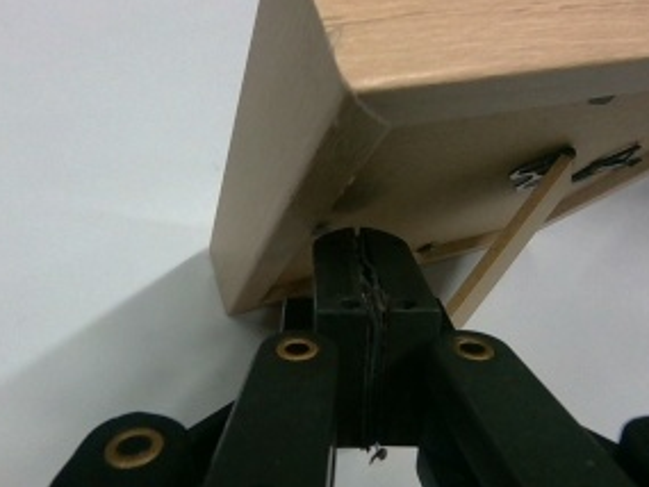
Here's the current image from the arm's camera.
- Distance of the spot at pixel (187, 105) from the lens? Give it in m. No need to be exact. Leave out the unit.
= 0.22
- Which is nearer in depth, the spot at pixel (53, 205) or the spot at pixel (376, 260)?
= spot at pixel (376, 260)
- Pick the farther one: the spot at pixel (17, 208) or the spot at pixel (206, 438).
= spot at pixel (17, 208)
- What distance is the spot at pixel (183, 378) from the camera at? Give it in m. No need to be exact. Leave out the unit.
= 0.14
